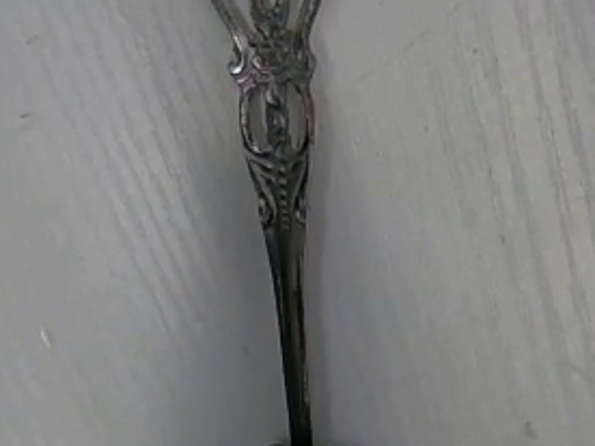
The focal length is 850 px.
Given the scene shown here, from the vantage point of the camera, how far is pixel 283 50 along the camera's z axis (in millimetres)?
129

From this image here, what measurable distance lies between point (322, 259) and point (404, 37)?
36 mm

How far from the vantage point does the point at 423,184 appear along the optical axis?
0.135 meters

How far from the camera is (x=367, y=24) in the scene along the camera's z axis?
13.0cm

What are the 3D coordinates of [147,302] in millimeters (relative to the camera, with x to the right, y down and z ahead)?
(-25, 13, 141)

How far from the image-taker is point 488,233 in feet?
0.447

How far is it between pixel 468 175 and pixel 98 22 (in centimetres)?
6.0

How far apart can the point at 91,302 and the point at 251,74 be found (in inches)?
1.80

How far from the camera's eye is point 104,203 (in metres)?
0.137

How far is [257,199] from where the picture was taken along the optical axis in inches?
5.35

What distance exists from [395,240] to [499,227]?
17 mm

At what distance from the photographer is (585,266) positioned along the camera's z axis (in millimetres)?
137

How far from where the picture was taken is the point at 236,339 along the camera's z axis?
0.464 ft

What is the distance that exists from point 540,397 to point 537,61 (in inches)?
2.17

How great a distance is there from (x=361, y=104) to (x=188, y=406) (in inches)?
2.29

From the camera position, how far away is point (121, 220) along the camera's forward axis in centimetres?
13.8

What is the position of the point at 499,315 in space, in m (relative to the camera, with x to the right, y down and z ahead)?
(0.033, 0.015, 0.139)

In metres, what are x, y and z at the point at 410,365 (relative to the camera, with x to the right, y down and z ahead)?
(0.019, 0.024, 0.142)
